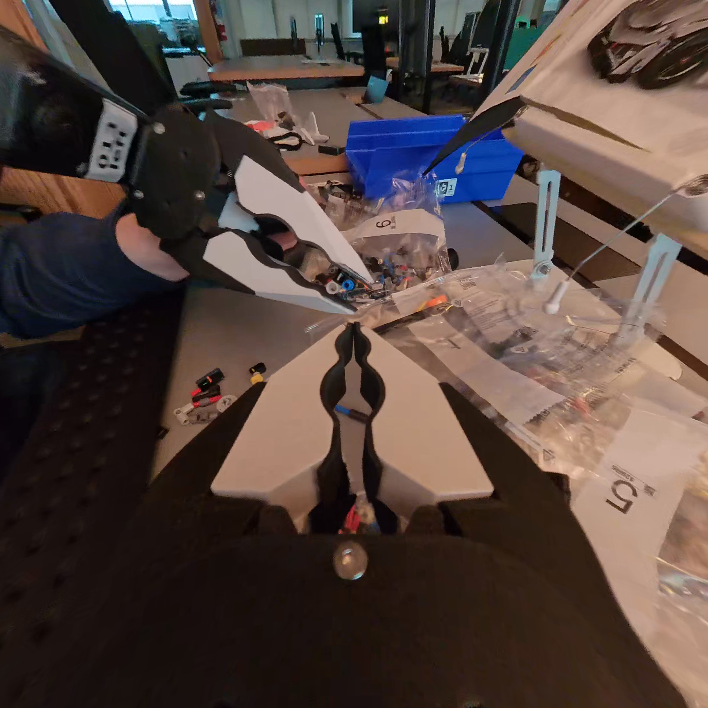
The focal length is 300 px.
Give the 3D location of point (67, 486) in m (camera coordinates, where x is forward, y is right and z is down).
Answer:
(0.205, -0.197, 0.091)

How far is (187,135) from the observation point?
0.17 m

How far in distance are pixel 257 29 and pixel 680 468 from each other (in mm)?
6986

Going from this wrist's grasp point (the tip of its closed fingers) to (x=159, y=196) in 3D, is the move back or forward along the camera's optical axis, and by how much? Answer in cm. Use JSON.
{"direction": "forward", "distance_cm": 3.0}

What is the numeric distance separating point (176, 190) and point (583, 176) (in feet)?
0.96

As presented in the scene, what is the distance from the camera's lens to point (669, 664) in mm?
145

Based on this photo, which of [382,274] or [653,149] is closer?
[653,149]

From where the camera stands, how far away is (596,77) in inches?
8.90

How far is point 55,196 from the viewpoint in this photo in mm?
532

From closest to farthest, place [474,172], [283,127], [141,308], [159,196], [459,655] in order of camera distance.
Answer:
[459,655], [159,196], [141,308], [474,172], [283,127]

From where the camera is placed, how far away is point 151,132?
17.5 cm

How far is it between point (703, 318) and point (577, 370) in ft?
0.88

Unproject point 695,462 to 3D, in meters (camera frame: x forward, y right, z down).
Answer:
(0.188, 0.215, 0.068)

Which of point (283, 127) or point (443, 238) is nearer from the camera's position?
point (443, 238)

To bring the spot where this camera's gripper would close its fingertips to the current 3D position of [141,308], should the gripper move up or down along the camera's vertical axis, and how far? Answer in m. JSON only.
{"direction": "up", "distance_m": 0.038}

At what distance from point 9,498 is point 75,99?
9.74 inches

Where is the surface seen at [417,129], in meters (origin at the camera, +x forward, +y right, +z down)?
(0.641, 0.136, -0.485)

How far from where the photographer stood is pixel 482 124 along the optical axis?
1.182ft

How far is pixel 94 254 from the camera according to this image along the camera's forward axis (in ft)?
0.95

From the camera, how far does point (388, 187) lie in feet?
1.70

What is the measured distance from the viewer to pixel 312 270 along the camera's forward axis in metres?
0.40

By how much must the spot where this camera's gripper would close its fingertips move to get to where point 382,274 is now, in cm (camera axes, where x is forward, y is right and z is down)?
(22.7, 3.7, -8.7)

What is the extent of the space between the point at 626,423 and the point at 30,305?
53.2cm

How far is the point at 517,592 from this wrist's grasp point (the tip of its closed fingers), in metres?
0.12

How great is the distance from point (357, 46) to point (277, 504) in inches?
259.22

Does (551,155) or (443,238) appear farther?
(443,238)

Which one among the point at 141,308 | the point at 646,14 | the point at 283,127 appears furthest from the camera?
the point at 283,127
